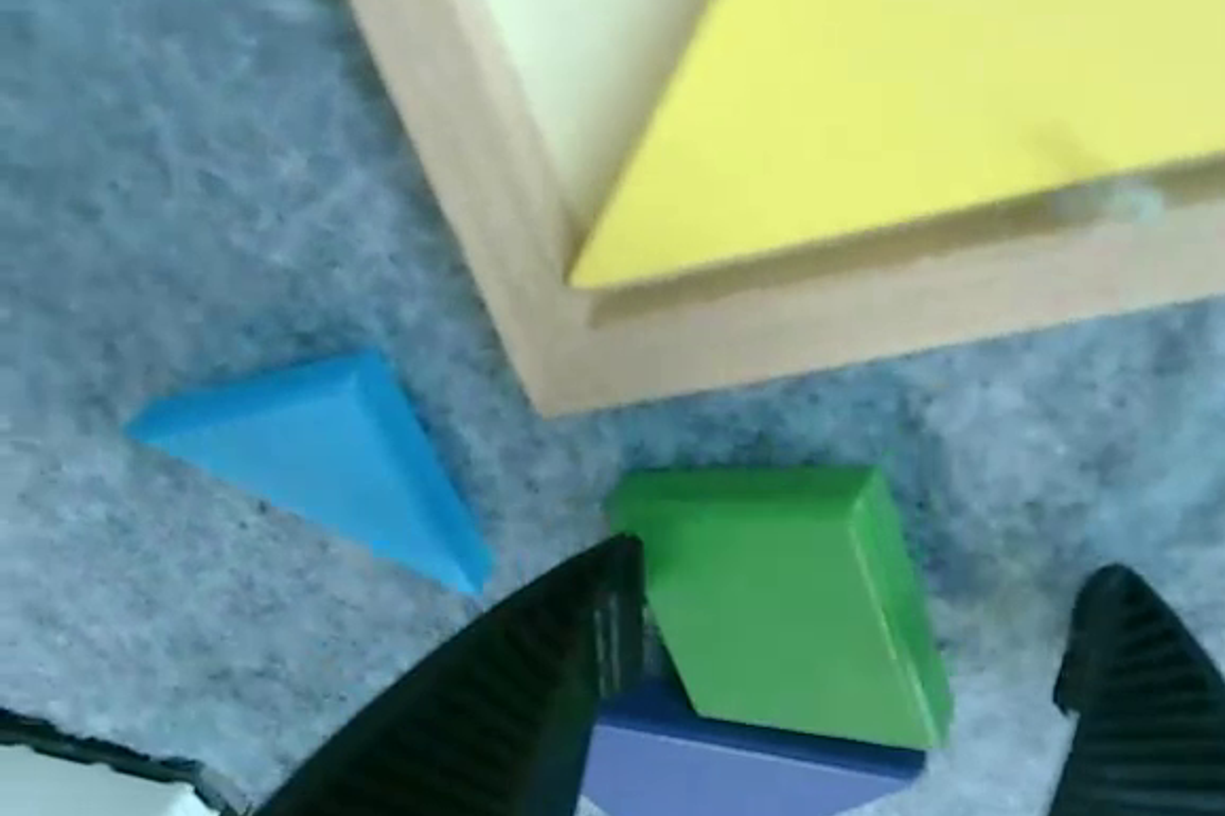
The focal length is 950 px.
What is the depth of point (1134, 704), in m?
0.091
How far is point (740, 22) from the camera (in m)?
0.080
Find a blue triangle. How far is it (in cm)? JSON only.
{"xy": [323, 439], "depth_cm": 11.2}
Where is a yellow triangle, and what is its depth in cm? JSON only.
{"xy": [916, 47], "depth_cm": 7.8}
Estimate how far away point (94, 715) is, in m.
0.163
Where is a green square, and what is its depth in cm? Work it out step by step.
Location: (785, 590)
Edges: (653, 608), (925, 608)
Apparent size = 925 - 653 = 272 px
True size ≈ 3.4 cm
Distance = focal length × true size / apparent size = 950 × 3.4 / 272 = 11.9 cm
